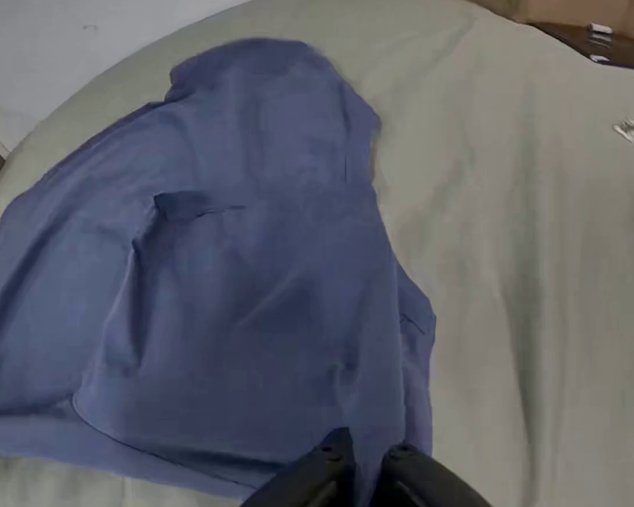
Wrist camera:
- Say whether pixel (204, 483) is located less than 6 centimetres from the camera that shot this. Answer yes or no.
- no
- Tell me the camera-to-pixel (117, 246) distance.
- 23.6 centimetres
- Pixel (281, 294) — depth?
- 18.6 centimetres
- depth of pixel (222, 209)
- 23.2 centimetres
